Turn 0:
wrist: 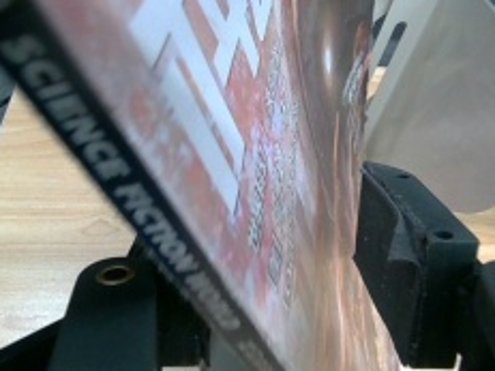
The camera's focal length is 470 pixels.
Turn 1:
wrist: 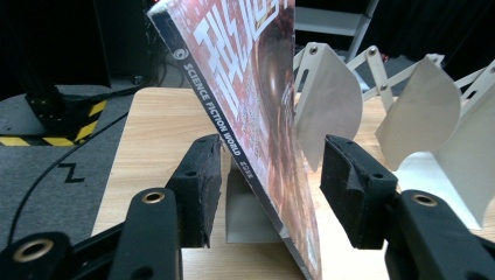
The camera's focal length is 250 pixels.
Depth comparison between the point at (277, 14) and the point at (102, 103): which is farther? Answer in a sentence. For the point at (277, 14) versus the point at (102, 103), the deeper object is the point at (102, 103).
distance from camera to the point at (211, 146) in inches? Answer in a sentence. The estimated depth of the point at (211, 146) from the camera is 4 inches.
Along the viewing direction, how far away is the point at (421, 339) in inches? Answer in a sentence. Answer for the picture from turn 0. Judging by eye, the point at (421, 339) is 3 inches from the camera.
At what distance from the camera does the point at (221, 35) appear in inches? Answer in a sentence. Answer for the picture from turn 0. From the lens, the point at (221, 35) is about 3 inches away.
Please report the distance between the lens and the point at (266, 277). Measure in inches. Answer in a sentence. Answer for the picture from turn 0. The point at (266, 277) lies at roughly 3 inches from the camera.
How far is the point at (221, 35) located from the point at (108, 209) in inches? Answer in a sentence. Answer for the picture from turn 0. A straight line from the point at (221, 35) to the point at (108, 209) would be 9 inches long.
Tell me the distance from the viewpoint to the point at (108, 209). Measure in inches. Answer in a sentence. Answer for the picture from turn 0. The camera is separated from the point at (108, 209) by 11 inches.
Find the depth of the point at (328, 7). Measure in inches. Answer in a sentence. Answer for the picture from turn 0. The depth at the point at (328, 7) is 6 inches.
